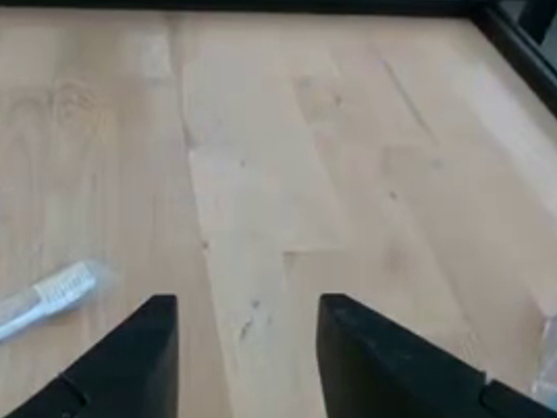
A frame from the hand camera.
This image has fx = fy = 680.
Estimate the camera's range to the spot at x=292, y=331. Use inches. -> 14.1in.
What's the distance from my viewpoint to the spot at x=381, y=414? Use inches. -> 3.2in.
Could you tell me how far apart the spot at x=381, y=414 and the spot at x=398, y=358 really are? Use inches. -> 0.3in.
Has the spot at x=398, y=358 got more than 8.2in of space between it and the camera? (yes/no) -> No.
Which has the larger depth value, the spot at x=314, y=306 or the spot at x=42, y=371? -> The spot at x=314, y=306.
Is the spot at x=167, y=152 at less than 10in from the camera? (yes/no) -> No.
